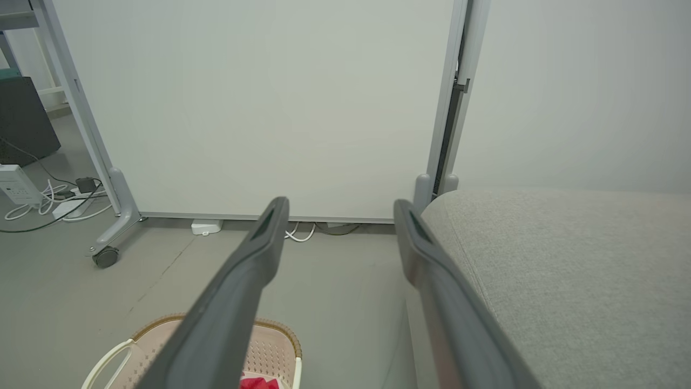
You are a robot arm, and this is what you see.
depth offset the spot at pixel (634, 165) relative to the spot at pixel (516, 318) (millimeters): 460
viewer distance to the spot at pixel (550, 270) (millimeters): 279
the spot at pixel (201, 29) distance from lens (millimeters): 608
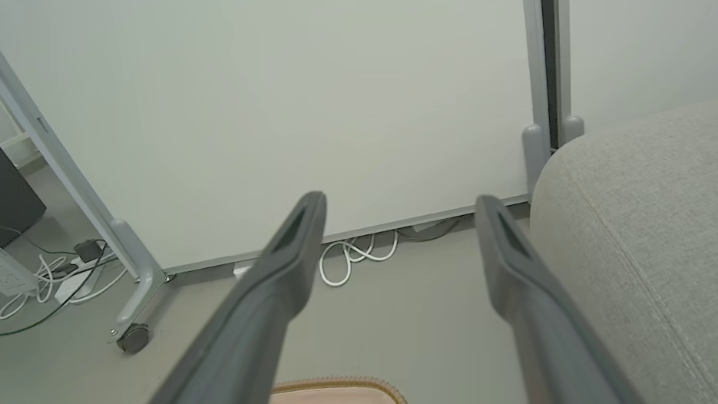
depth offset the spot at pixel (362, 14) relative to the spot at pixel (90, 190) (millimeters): -264
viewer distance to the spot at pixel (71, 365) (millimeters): 926
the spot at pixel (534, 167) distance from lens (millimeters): 752
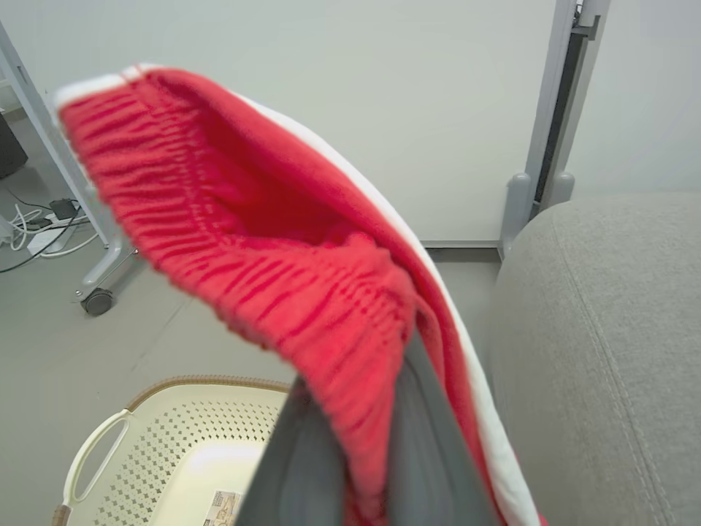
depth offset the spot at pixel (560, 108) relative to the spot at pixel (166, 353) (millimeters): -150
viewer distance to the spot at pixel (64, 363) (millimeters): 751
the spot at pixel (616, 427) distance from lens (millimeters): 215
